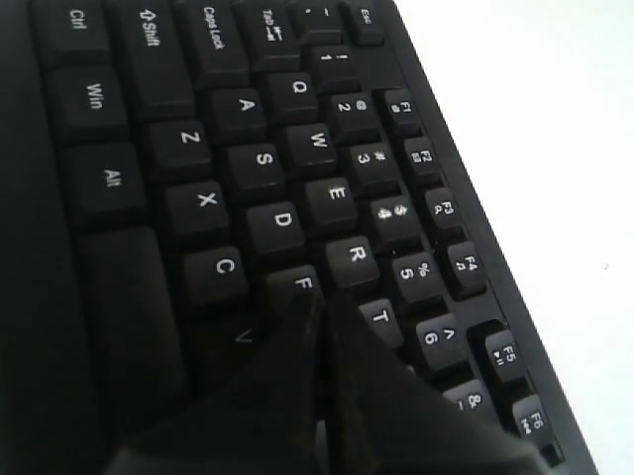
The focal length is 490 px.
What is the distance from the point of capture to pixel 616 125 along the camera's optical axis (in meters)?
0.256

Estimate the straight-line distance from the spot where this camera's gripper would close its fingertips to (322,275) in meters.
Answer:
0.023

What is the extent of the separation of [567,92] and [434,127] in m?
0.119

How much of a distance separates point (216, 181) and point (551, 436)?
0.119m

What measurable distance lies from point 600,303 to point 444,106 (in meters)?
0.105

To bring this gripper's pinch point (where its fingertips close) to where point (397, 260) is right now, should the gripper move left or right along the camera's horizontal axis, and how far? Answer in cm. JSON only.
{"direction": "right", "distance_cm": 2.2}

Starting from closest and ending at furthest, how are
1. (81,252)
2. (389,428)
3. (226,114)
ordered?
(389,428), (81,252), (226,114)

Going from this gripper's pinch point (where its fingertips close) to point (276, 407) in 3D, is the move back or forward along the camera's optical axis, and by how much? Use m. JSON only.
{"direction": "back", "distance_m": 0.054}

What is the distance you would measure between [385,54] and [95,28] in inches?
3.77

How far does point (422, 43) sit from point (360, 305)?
0.139m

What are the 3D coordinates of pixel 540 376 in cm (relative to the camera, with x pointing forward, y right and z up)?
(14.9, 6.8, -4.8)

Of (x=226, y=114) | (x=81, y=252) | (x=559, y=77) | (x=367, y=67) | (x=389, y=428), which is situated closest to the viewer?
(x=389, y=428)

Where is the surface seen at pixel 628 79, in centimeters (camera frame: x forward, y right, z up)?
(27.7, 17.6, 7.8)

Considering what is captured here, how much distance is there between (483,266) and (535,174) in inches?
3.24

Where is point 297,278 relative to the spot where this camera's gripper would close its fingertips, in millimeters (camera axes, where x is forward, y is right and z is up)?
(10, -7, 17)

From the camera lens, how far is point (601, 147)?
0.243 m

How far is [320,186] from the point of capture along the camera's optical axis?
143 millimetres

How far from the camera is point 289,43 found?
0.159 meters

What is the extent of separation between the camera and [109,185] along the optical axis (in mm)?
122

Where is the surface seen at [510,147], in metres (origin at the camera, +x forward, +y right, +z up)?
(0.218, 0.086, 0.031)

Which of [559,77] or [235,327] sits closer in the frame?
[235,327]

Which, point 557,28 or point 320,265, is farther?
point 557,28

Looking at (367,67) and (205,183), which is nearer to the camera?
(205,183)

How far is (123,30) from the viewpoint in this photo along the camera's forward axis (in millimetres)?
140

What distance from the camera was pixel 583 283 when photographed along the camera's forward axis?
204 millimetres

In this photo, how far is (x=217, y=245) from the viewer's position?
5.00 inches

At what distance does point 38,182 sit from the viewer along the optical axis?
12.0cm
